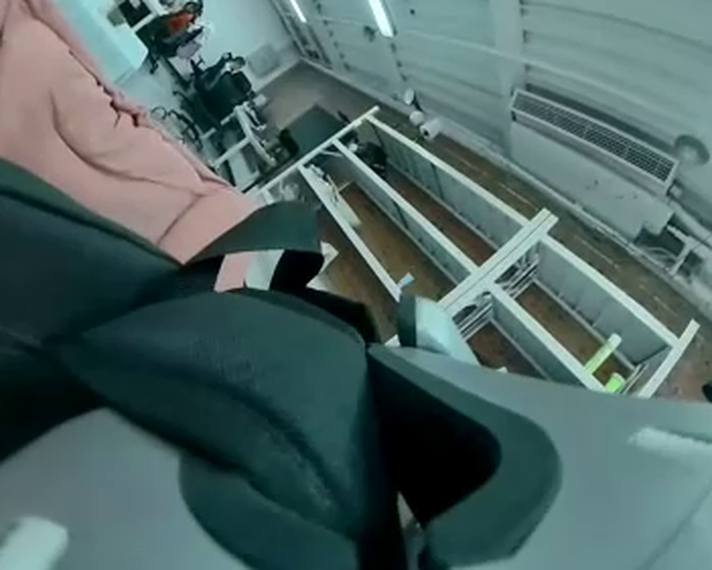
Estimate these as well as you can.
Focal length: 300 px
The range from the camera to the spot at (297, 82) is 4.52m.
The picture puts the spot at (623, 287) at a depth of 1.84m.
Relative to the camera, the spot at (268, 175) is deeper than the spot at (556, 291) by 1.56m.
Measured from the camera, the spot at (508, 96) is 2.01m away.
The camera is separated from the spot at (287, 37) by 4.02m.
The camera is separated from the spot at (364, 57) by 3.88m.
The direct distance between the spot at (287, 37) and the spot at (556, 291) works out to 5.41m.
